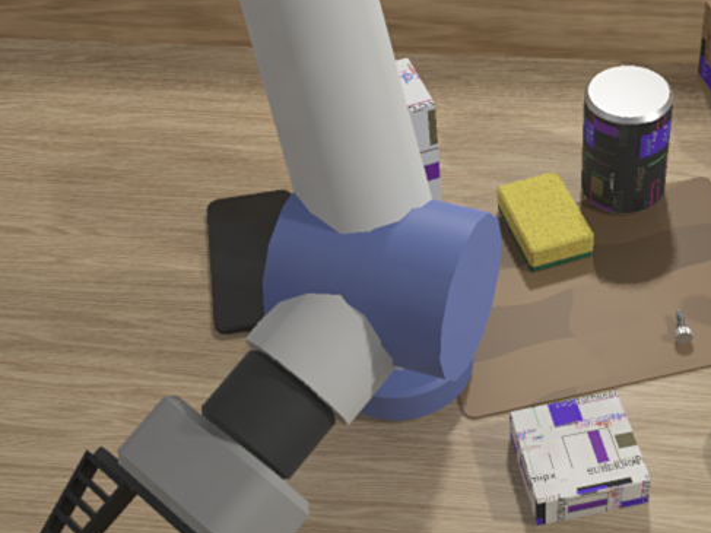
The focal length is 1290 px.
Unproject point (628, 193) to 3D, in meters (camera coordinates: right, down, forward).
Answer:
(0.232, -0.062, 1.087)

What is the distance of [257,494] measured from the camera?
591 mm

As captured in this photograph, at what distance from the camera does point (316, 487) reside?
95.1 cm

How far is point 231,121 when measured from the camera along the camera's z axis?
1.253 m

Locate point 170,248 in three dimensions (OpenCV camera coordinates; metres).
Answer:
(-0.160, -0.015, 1.140)

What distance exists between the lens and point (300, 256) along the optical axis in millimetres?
626

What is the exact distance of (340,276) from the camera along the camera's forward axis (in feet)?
2.030

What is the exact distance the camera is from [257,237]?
1.127 meters

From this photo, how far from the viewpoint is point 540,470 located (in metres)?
0.905

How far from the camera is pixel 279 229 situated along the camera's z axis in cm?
63.2

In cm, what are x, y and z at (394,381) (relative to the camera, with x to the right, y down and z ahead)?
(2.9, 8.6, 96.4)

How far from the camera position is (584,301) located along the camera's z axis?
1045 millimetres

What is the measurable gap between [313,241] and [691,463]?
1.418ft
